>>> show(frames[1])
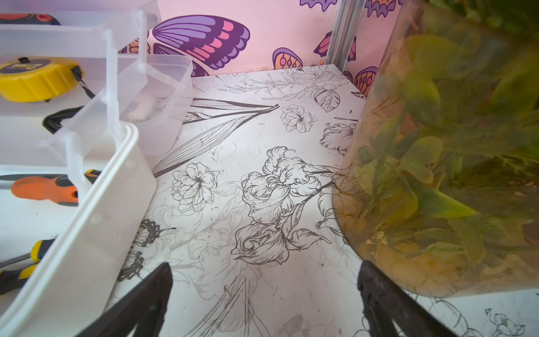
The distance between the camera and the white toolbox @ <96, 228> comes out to 12.9 cm.
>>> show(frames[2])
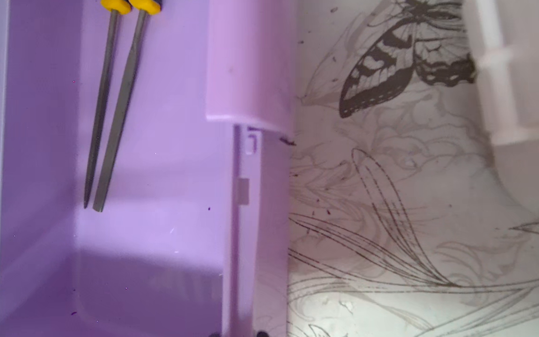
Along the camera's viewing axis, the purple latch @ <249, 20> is 8.1 cm out.
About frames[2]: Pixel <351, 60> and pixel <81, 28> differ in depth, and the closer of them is pixel <351, 60>.
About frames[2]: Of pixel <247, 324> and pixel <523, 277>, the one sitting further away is pixel <523, 277>.
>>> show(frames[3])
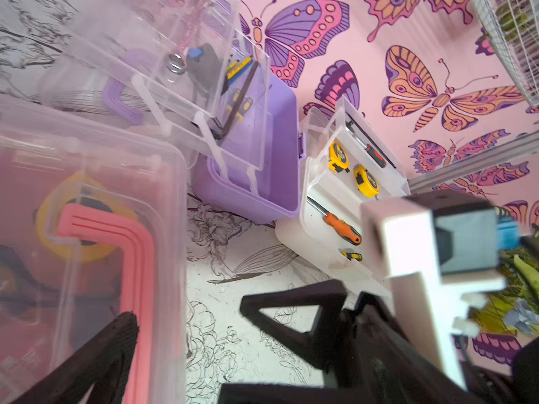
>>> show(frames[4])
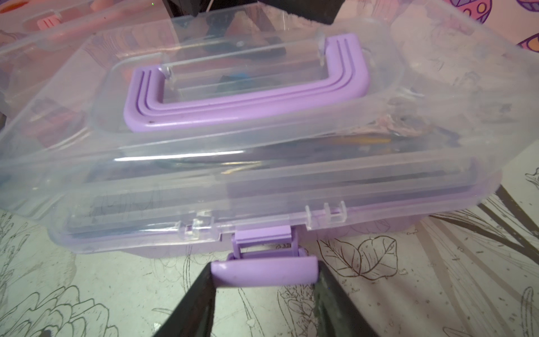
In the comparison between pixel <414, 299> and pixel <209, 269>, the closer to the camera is pixel <209, 269>.
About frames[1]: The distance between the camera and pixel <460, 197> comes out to 9.2 cm.
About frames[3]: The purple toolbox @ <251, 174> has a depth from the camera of 27.6 cm.
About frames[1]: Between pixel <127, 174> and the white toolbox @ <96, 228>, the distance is 4.2 cm.
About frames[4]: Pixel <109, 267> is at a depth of 17.6 cm.
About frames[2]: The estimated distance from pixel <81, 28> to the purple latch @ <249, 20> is 15.3 cm.
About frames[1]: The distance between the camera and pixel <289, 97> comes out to 33.6 cm.
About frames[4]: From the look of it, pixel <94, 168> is 8.3 cm from the camera.
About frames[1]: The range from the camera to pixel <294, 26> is 38.5 cm.
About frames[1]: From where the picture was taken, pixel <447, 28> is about 7.4 cm away.
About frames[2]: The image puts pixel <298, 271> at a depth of 15.1 cm.
